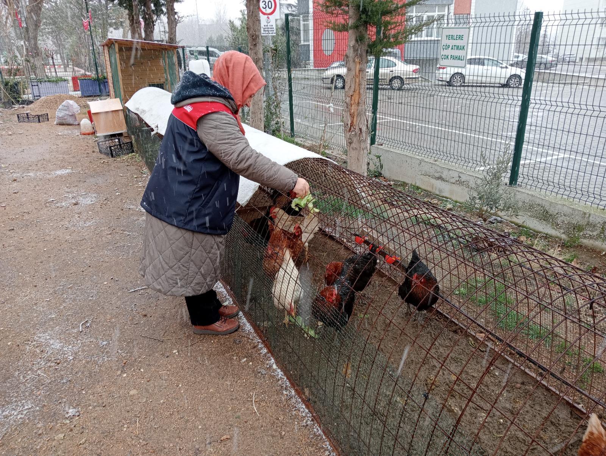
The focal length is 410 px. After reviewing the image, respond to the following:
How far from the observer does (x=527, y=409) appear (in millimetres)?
2490

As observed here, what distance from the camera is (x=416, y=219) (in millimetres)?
2135

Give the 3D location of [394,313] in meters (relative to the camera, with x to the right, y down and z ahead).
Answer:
(0.67, 0.62, 2.99)

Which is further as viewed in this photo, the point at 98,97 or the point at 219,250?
the point at 98,97

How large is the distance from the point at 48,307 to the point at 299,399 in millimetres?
2398

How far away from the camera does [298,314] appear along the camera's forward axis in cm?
259

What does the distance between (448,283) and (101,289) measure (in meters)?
3.11

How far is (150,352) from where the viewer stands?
294 cm

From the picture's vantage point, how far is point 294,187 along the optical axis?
2.31m

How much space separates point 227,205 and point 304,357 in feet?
3.37

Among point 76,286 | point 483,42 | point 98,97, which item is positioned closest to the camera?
point 76,286

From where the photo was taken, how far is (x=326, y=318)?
2.44 metres

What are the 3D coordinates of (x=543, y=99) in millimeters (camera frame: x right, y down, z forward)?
(2674, -1435, 4566)

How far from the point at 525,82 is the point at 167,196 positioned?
163 inches

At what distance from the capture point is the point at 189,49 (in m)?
20.7

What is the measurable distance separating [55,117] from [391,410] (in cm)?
1457

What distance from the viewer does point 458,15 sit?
221 inches

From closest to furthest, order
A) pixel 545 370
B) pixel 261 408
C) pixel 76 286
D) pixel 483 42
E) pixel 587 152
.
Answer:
pixel 545 370 → pixel 261 408 → pixel 76 286 → pixel 483 42 → pixel 587 152

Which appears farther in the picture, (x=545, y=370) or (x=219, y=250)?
(x=219, y=250)

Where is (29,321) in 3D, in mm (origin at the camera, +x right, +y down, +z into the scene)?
(-2207, 756, 3309)

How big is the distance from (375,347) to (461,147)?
14.8 ft

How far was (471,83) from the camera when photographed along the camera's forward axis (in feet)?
16.9

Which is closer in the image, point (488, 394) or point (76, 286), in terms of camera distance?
point (488, 394)
